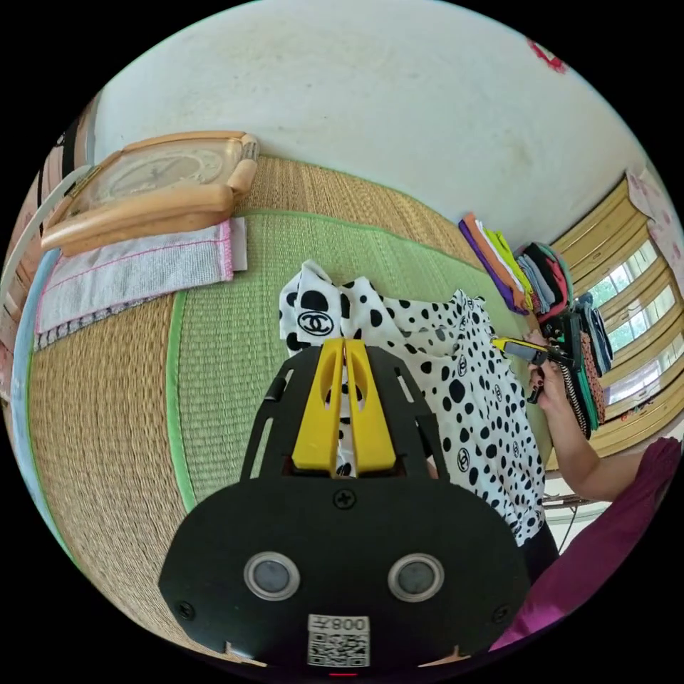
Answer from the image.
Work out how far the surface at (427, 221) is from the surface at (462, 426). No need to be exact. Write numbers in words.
Twenty-five inches.
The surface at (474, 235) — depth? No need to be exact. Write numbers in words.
Twenty-seven inches.
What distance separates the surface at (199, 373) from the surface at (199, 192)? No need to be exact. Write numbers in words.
Eight inches.
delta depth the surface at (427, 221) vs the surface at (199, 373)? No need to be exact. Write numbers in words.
Sixteen inches.
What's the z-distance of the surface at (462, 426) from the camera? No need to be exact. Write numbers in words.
Eleven inches.
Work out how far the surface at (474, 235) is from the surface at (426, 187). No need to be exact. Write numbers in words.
Twelve inches.
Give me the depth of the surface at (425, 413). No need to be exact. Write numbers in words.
Three inches.
